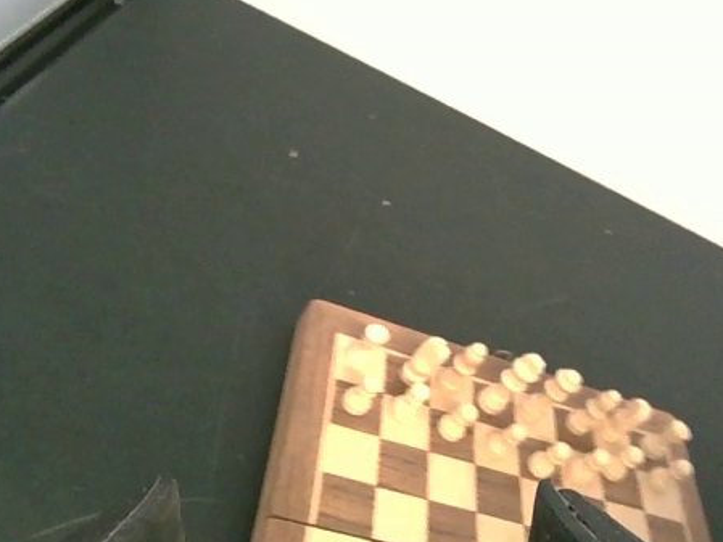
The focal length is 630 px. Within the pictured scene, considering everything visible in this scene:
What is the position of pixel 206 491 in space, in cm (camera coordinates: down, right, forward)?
(11.6, -8.1, 32.3)

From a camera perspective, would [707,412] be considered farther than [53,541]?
Yes

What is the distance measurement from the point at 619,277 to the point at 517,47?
25.0 centimetres

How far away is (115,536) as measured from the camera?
2.79 inches

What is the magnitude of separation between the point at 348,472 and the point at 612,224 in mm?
435

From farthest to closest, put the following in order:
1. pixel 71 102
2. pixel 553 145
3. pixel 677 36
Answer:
pixel 553 145 → pixel 677 36 → pixel 71 102

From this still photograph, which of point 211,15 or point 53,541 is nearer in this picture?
point 53,541

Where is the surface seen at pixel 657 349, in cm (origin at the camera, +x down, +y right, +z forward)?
(6.8, 25.6, 54.1)

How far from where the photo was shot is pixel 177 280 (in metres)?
0.40

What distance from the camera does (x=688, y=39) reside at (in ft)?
1.97

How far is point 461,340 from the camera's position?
0.46m

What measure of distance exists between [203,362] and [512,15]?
0.46m

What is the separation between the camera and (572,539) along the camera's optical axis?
7.5cm

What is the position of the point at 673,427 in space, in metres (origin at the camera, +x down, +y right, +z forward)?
(0.103, 0.205, 0.409)

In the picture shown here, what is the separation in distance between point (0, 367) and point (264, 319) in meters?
0.15

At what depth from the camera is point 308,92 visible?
1.927ft

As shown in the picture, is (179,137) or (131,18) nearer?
(179,137)

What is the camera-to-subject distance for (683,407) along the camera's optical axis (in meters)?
0.51

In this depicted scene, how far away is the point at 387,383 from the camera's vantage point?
38.0 cm

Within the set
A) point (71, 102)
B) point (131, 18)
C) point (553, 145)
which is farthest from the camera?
point (553, 145)

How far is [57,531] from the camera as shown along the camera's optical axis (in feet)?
0.94

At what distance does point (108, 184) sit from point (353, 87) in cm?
27.9

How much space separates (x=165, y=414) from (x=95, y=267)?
0.348ft
